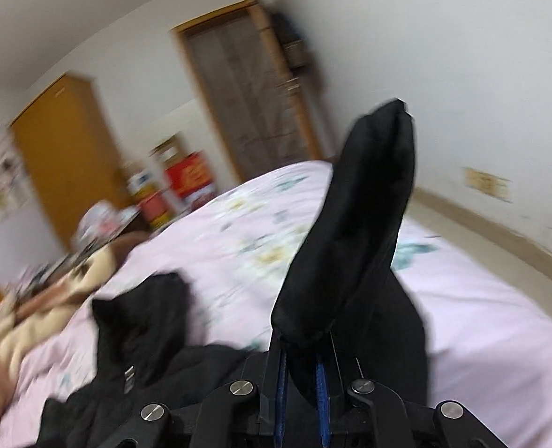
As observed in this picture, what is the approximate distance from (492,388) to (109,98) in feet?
10.71

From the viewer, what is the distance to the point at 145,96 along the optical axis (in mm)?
2473

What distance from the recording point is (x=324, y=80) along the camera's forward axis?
2.19 metres

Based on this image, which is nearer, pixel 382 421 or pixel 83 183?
pixel 382 421

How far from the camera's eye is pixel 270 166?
3.19 meters

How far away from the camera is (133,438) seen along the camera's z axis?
0.05 m

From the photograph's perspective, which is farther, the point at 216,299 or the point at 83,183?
the point at 83,183

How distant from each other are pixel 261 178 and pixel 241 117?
78.16 inches

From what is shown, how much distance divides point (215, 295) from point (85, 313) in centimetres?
62.8

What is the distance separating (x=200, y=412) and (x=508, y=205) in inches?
47.83

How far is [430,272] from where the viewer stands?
331 millimetres

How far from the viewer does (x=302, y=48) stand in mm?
1922

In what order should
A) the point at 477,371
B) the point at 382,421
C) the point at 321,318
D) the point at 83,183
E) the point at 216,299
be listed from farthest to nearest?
the point at 83,183 → the point at 216,299 → the point at 477,371 → the point at 321,318 → the point at 382,421

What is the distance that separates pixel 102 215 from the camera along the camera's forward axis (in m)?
1.87

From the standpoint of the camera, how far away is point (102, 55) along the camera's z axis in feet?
7.28

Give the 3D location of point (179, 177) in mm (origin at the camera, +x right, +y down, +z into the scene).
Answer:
(-921, -459, 2636)

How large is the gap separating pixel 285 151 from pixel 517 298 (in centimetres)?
305.2

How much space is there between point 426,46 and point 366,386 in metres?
1.29

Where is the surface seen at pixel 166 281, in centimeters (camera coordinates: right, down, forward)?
(-20.1, 10.0, 49.3)

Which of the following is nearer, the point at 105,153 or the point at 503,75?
the point at 503,75

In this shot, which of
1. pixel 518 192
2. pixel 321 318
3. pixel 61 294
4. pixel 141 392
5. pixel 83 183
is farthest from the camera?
pixel 83 183

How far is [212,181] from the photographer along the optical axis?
2747 mm

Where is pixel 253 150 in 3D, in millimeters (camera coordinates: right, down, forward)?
(-245, -803, 3085)
